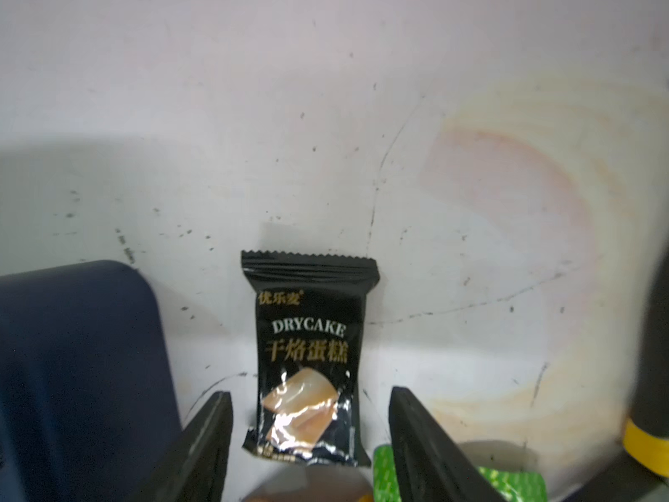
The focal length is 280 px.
Seen from the camera, does reaching the black packet at (313, 290) from its left put the hand between the green packet at (518, 483) and the black packet at (313, 290)?
Answer: No.
If the wrist camera rolled 180 degrees about its lens axis, on which side of the black packet at (313, 290) would the green packet at (518, 483) appear, right or left?
Answer: Left.
If the image were displayed upside down on a monitor, which of the black packet at (313, 290) or the green packet at (518, 483) would a viewer see further down the screen?
Answer: The black packet.
